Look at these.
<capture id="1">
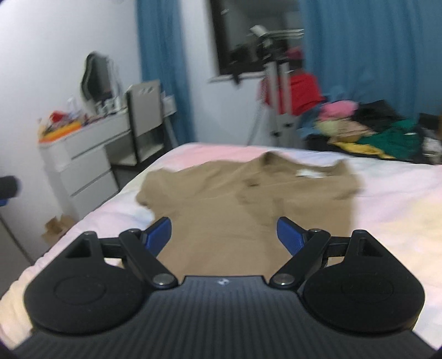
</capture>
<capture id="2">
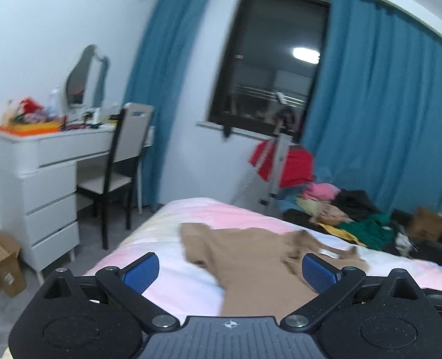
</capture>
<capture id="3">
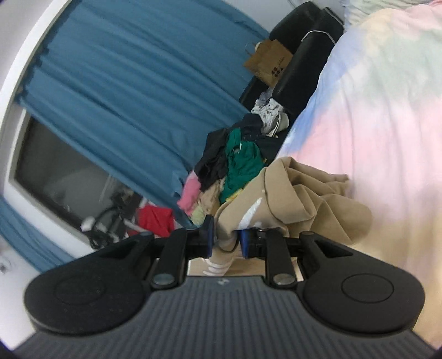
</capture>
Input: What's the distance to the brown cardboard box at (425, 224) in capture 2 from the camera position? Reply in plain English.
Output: Maybe 1218 millimetres.
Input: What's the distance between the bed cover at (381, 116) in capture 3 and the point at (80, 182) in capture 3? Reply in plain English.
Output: 2016 millimetres
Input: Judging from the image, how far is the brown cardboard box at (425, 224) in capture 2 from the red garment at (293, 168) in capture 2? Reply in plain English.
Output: About 1230 millimetres.
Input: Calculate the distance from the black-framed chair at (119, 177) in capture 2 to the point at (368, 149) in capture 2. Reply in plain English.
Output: It comes to 1891 millimetres.
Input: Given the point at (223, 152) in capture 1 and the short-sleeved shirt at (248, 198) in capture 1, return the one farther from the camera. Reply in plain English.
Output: My answer is the point at (223, 152) in capture 1.
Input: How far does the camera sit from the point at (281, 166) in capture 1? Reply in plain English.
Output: Depth: 491 millimetres.
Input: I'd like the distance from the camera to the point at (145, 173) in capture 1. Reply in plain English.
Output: It's 593 millimetres away.
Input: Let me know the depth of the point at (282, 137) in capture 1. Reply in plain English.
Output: 1203 millimetres.
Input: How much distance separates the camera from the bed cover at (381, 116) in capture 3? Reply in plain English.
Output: About 250 millimetres.
